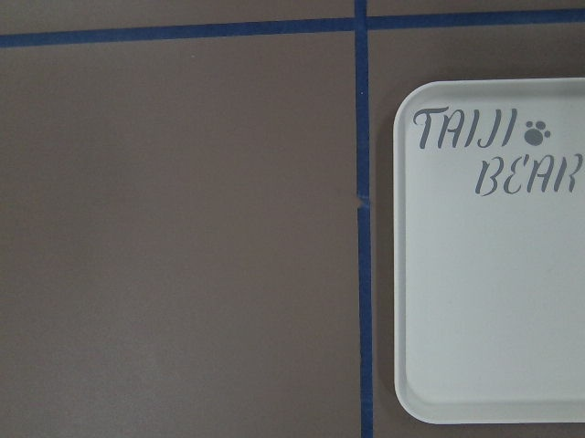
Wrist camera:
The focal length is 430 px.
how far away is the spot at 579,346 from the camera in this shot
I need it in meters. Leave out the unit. 0.34
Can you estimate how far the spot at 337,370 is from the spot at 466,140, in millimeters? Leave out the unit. 208
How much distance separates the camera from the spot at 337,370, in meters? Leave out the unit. 0.35
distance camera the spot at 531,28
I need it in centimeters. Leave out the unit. 32
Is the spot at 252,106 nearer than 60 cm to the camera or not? yes
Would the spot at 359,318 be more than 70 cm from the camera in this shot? no
